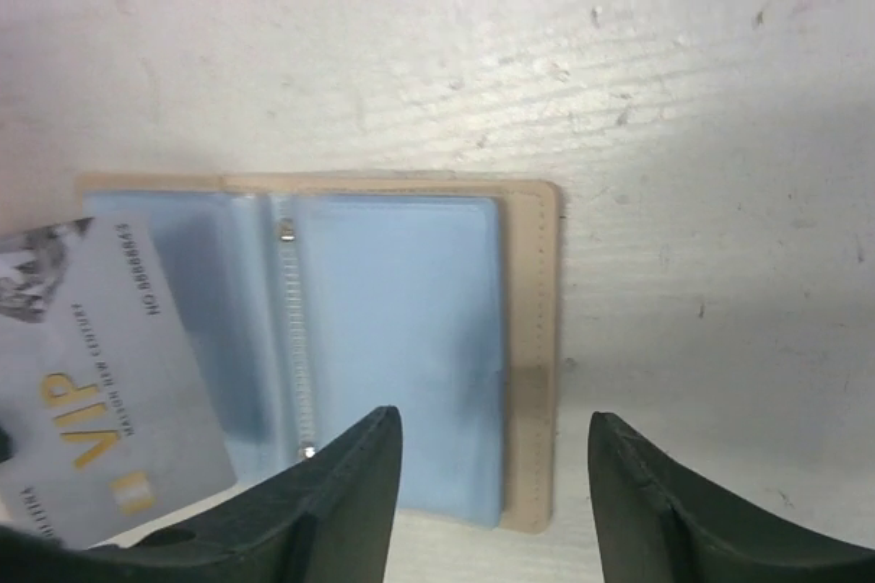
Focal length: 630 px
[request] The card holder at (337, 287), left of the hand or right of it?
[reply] left
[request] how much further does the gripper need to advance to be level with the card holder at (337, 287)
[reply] approx. 5.1cm
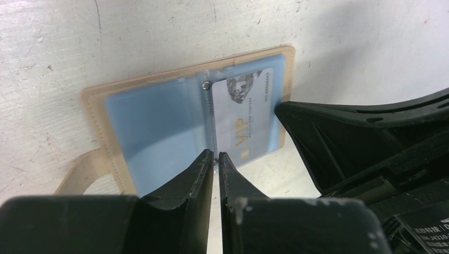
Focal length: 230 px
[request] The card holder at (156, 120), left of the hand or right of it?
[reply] left
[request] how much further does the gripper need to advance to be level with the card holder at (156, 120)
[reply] approx. 2.4cm
